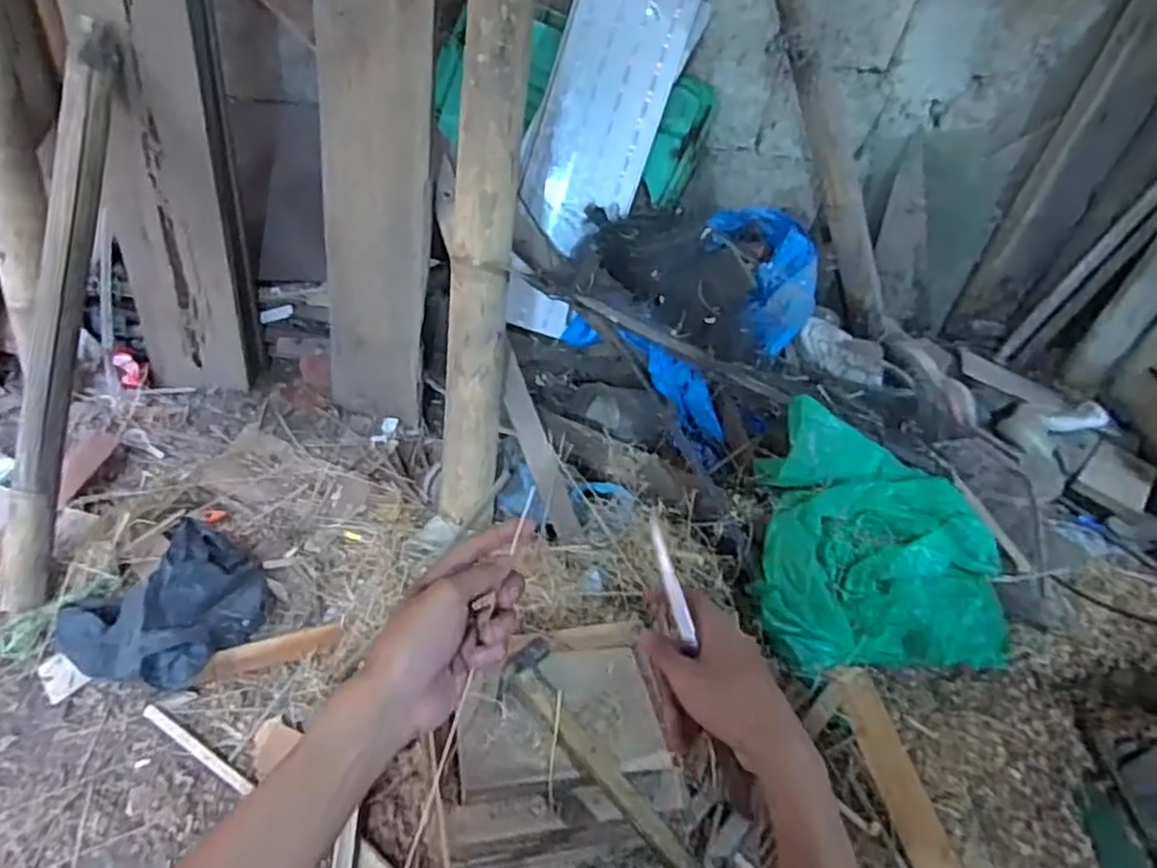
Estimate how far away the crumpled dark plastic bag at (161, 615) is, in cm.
95.6
